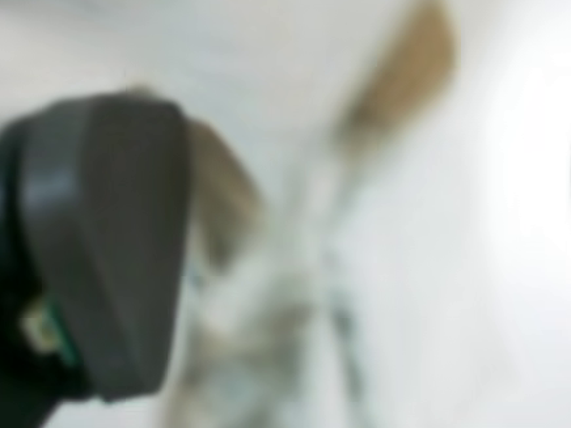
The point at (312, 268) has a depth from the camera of 161 mm.
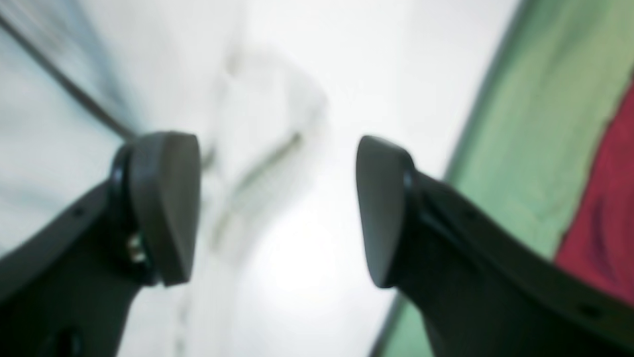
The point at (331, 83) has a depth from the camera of 229 mm.
